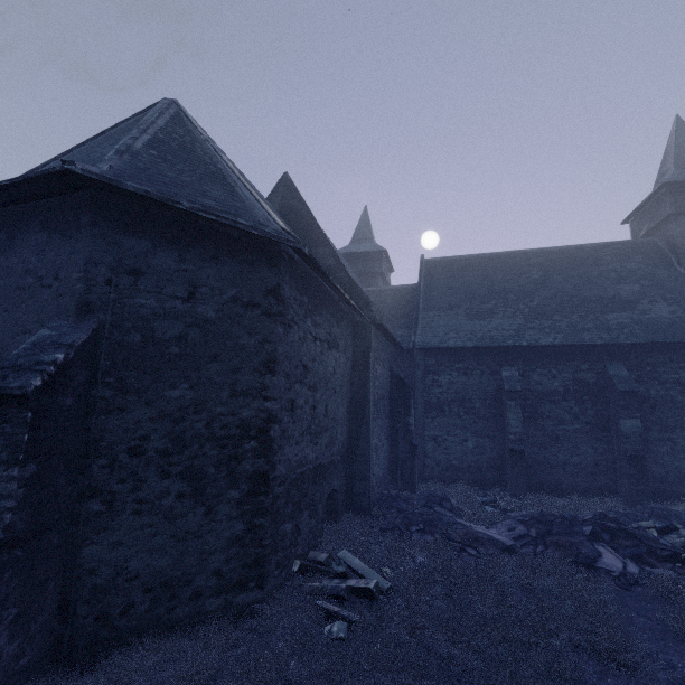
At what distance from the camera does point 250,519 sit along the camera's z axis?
6.47 meters

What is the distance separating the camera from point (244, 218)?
271 inches

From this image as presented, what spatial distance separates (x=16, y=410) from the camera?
439 cm

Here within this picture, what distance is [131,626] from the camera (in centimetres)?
534

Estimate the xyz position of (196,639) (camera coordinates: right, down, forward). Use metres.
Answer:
(-2.26, 4.59, 5.51)

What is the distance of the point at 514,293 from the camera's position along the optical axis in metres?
19.4

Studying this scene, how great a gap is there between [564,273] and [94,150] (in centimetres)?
2101

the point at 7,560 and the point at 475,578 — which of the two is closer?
the point at 7,560

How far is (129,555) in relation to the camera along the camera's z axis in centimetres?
545

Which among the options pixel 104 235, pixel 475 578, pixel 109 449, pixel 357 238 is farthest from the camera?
pixel 357 238

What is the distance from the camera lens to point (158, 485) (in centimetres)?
578

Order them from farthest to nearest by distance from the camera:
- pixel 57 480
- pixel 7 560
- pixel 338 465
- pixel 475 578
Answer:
pixel 338 465, pixel 475 578, pixel 57 480, pixel 7 560

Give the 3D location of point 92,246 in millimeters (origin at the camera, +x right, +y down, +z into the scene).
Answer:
(-4017, -1539, 5752)

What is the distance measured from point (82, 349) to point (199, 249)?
8.48 ft

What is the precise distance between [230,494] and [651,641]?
25.6 feet

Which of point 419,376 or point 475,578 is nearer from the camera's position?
point 475,578

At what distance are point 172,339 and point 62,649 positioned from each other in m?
4.57

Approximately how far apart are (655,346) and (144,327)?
1952 cm

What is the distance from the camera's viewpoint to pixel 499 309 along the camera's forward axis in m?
19.0

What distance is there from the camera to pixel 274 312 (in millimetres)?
7285

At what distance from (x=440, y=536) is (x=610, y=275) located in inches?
658

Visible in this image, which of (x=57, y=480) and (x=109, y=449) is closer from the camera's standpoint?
(x=57, y=480)

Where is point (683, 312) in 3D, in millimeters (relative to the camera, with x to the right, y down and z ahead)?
(15407, -1346, 16240)
